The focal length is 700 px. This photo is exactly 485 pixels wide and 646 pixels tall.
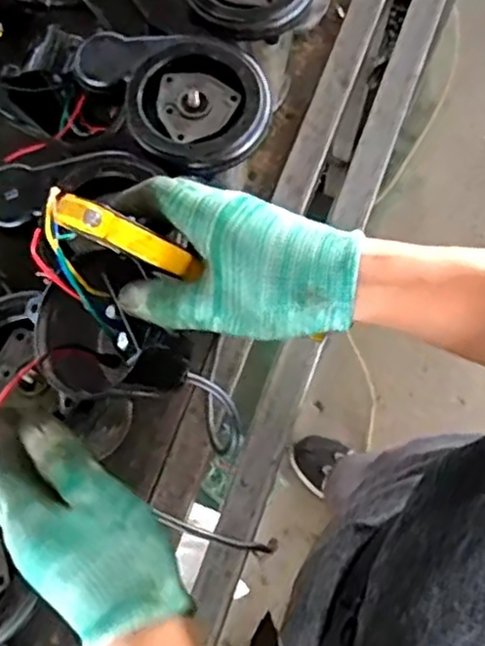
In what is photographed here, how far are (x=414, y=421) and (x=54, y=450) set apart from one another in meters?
1.111

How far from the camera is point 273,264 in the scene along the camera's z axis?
14.64 inches

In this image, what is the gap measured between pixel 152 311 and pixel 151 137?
0.207m

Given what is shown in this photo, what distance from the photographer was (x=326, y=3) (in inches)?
30.31

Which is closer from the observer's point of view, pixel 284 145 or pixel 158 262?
pixel 158 262

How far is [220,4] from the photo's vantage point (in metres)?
0.575

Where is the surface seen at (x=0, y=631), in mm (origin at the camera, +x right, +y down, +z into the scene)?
(-156, 198, 460)

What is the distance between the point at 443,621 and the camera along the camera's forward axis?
34.6 centimetres

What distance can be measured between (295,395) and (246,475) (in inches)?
3.63

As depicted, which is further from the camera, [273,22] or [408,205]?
[408,205]

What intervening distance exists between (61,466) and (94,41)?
367 millimetres

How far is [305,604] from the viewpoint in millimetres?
508

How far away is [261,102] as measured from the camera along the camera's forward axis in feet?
1.805

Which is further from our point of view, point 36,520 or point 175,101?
point 175,101

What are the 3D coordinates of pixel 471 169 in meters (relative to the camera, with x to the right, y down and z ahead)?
(0.522, -0.352, 1.600)

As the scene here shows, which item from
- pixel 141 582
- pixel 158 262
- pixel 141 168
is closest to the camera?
pixel 141 582

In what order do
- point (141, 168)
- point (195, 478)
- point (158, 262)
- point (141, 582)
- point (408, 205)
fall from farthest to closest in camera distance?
point (408, 205) > point (195, 478) > point (141, 168) > point (158, 262) > point (141, 582)

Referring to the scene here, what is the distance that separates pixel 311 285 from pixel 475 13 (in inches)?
69.37

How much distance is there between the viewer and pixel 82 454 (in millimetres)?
377

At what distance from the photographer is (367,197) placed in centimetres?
73.5

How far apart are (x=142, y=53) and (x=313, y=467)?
99.2 centimetres

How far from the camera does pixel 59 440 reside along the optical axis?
0.377 metres

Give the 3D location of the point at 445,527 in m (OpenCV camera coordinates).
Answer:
(0.112, 0.112, 0.402)
